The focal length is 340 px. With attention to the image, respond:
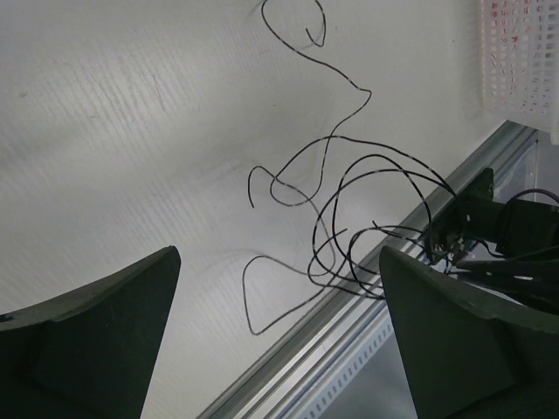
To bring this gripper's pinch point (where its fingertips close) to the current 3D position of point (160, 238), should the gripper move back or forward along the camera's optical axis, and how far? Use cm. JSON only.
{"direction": "forward", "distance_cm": 12.1}

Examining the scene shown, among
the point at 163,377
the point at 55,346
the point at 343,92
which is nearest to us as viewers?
the point at 55,346

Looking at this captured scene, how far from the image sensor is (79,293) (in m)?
0.10

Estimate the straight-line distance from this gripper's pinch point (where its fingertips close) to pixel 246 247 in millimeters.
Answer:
172

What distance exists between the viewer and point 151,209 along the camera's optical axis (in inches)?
10.29

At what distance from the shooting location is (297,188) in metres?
0.34

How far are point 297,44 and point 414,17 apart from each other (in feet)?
0.56

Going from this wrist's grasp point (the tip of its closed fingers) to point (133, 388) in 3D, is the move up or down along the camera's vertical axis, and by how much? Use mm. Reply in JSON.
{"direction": "down", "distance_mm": 37}

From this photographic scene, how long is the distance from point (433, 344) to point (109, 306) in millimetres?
91

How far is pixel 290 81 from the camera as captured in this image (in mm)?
303

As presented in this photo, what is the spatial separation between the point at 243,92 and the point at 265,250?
14.4 centimetres

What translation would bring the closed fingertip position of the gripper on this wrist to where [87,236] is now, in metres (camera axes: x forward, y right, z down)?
(0.091, -0.123, -0.003)

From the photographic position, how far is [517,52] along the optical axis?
1.433 ft

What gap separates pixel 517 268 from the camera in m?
0.20

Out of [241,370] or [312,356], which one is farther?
[312,356]

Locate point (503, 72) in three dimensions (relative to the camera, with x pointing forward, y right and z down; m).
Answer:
(0.463, 0.322, -0.196)

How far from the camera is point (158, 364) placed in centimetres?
29.9

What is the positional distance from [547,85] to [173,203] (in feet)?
1.55

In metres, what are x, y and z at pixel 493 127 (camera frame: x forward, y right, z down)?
(0.551, 0.367, -0.145)

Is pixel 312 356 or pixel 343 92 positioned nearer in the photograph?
pixel 343 92

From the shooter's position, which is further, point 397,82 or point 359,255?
point 359,255

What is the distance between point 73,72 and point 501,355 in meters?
0.25

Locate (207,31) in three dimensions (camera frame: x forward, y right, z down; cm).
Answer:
(25.2, -4.5, -13.4)

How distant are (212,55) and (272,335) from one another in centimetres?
27.7

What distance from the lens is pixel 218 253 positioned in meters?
0.30

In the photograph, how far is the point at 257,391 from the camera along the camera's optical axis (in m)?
0.38

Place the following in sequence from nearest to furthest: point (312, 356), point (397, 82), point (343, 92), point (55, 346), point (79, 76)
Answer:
point (55, 346), point (79, 76), point (343, 92), point (397, 82), point (312, 356)
